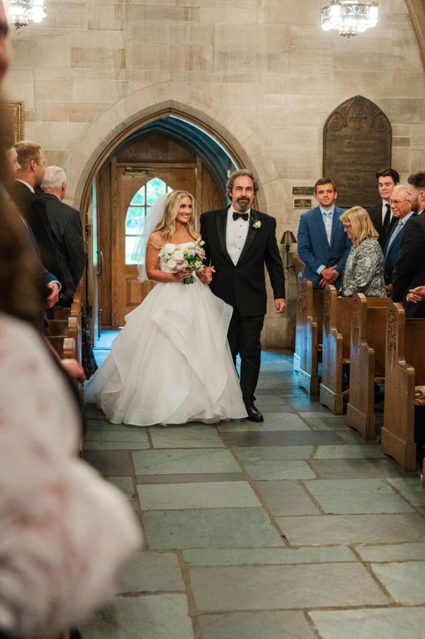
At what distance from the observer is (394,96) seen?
381 inches

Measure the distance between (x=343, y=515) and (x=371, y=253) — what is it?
298 cm

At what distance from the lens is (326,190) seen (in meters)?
7.68

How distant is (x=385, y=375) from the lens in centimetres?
495

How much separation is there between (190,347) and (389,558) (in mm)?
2714

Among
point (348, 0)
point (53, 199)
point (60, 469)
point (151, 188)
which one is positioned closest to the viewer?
point (60, 469)

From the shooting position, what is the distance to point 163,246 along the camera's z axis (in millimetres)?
5945

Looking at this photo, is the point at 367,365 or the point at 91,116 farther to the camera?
the point at 91,116

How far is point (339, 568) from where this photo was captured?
10.4 ft

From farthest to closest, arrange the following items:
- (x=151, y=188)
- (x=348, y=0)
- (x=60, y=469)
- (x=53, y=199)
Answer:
(x=151, y=188) → (x=348, y=0) → (x=53, y=199) → (x=60, y=469)

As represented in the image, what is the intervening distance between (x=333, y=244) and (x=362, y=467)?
3.64m

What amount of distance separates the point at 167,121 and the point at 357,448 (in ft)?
22.7

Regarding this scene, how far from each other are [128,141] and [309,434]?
710 cm

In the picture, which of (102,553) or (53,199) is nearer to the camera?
(102,553)

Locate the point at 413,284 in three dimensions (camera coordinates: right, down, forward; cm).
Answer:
(140, -25, 527)

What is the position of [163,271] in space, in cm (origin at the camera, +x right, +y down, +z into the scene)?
(-39, -38, 598)

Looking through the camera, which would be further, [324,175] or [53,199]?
[324,175]

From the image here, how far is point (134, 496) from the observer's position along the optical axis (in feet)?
13.3

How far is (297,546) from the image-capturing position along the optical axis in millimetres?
3396

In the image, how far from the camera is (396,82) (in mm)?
9680

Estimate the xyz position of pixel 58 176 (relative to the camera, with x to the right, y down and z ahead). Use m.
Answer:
(-1.08, -1.01, 5.34)

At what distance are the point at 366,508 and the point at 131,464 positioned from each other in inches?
58.2

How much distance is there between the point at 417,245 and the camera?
5.12 metres
